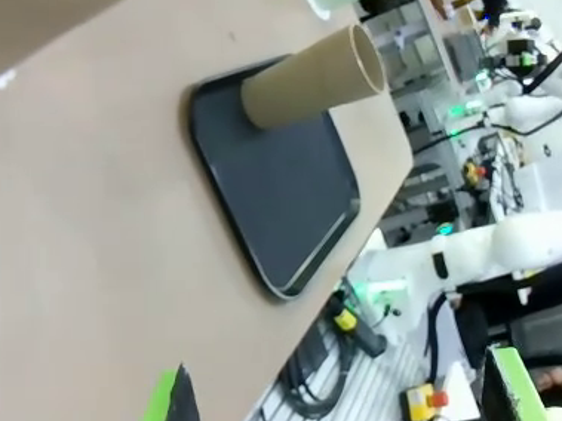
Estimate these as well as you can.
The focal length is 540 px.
Operator: Tell me how far into the scene the surface at (410,46) sits, measured from the camera. Reply in plain English.
Robot: Close to 2.978 metres.
Operator: Tell me how far into the scene the surface at (458,196) sits, measured from the camera. Reply in plain English.
Robot: Close to 2.649 metres.
Operator: Tell me how far into the scene the surface at (334,274) sits, measured from the camera. Reply in plain English.
Robot: Close to 0.688 metres.
Operator: Tell me how far into the scene the surface at (184,168) sits, measured from the camera. Reply in plain English.
Robot: Close to 0.509 metres.
Operator: Tell me how far into the scene the surface at (175,276) sits, measured from the camera. Reply in plain English.
Robot: Close to 0.467 metres.
Operator: Tell me how far into the scene the surface at (226,49) sits, measured from the camera. Reply in plain English.
Robot: Close to 0.617 metres.
